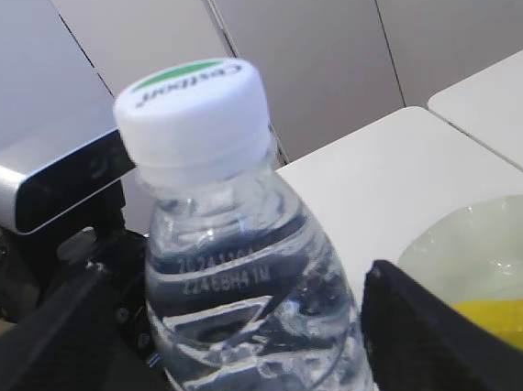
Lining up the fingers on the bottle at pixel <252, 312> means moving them 0.2 inches right and 0.5 inches down.
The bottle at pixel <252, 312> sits 5.0 inches from the camera.
